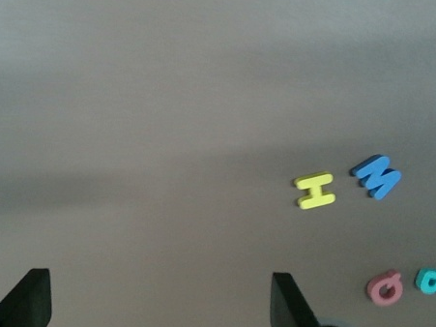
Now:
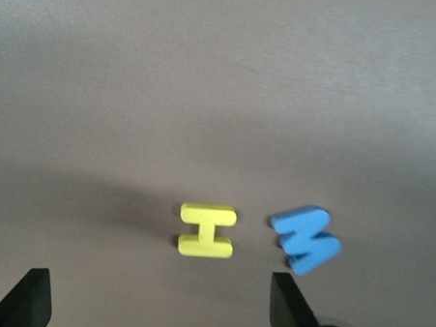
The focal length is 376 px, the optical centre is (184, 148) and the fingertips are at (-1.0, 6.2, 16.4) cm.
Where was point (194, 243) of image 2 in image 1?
[310, 200]
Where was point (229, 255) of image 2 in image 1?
[333, 200]
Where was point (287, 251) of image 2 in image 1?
[368, 187]
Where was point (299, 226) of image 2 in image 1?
[371, 170]
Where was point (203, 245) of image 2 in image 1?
[315, 199]
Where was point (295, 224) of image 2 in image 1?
[368, 170]
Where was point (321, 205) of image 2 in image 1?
[381, 153]
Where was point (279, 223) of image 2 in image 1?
[359, 172]
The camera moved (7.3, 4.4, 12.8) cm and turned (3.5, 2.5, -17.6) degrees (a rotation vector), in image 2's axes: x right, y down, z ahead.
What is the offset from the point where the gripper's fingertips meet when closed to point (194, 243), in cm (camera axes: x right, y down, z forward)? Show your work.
In image 1: (310, 200)
Lens distortion: small
Corrected for the turn = (310, 200) rotated by (-3.5, -2.5, 17.6) degrees = (269, 256)
Shift in x = 269 − 194 = 75 px
Pixels from centre = 269 − 184 = 85 px
Depth = (focal length × move right − pixels from centre × move ahead) / shift = (376 × 7.3 − 85 × 12.8) / 75 = (2744.8 − 1088) / 75 = 1656.8 / 75 = 22.1 cm
Right of the camera = (x − centre x) × depth / focal length = (194 − 184) × 22.1 / 376 = 0.6 cm
Down from the camera = (y − centre y) × depth / focal length = (243 − 148) × 22.1 / 376 = 5.6 cm
Offset = (right, down, depth) − fingertips = (0.6, 5.6, 22.1) − (-1.0, 6.2, 16.4) = (1.6, -0.6, 5.7) cm
Between the fingers? no
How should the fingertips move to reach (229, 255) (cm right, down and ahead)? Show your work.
In image 1: (333, 200)
Lens distortion: small
Corrected for the turn = (333, 200) rotated by (-3.5, -2.5, 17.6) degrees = (290, 263)
Shift in x = 290 − 229 = 61 px
Pixels from centre = 290 − 184 = 106 px
Depth = (focal length × move right − pixels from centre × move ahead) / shift = (376 × 7.3 − 106 × 12.8) / 61 = (2744.8 − 1356.8) / 61 = 1388 / 61 = 22.8 cm
Right of the camera = (x − centre x) × depth / focal length = (229 − 184) × 22.8 / 376 = 2.7 cm
Down from the camera = (y − centre y) × depth / focal length = (255 − 148) × 22.8 / 376 = 6.5 cm
Offset = (right, down, depth) − fingertips = (2.7, 6.5, 22.8) − (-1.0, 6.2, 16.4) = (3.7, 0.3, 6.4) cm
Between the fingers? no
